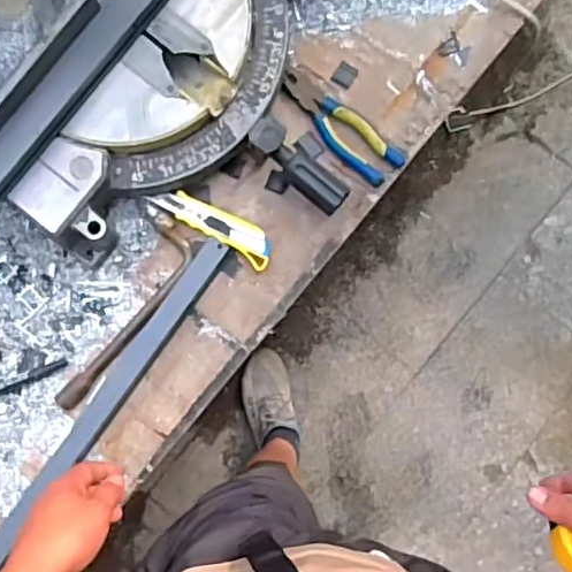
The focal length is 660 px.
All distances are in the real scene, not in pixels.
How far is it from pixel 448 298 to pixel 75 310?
0.965 metres

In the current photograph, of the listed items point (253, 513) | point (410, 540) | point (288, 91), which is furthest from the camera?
point (410, 540)

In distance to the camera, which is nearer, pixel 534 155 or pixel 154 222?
pixel 154 222

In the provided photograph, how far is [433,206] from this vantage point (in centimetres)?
154.9

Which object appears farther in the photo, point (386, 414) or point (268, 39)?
point (386, 414)

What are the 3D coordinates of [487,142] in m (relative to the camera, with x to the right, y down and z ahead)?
(0.462, -0.328, 1.580)

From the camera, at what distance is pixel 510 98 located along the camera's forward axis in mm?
1597

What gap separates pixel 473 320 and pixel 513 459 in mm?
322

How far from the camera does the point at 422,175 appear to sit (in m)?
1.561

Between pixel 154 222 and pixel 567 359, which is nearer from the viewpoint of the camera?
pixel 154 222

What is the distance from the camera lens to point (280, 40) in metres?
0.778

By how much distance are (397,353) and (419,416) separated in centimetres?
14.8

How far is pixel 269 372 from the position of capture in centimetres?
143.2

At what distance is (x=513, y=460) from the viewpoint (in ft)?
4.832

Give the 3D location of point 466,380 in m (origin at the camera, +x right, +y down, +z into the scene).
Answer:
(0.408, 0.216, 1.506)

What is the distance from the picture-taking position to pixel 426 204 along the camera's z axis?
1547 mm

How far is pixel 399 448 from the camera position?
147.7cm

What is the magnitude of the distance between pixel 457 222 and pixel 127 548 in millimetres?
1048

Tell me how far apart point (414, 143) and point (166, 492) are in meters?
0.974

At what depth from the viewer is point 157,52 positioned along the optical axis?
74.5 centimetres

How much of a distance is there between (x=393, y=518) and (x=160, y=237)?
95.4cm

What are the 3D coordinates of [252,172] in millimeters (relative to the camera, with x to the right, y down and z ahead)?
(-41, -136, 808)

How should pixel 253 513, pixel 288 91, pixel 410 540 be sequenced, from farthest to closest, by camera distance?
pixel 410 540 → pixel 288 91 → pixel 253 513
